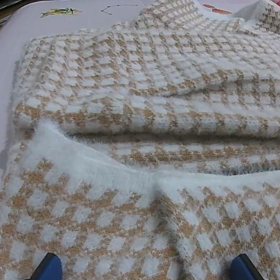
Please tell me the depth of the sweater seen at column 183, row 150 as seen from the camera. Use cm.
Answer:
13.9
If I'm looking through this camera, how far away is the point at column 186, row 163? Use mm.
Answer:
136
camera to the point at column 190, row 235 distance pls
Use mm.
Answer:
101
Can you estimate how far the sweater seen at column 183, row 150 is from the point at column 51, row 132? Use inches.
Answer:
2.9
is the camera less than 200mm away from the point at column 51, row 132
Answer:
yes
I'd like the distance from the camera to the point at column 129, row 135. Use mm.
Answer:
143
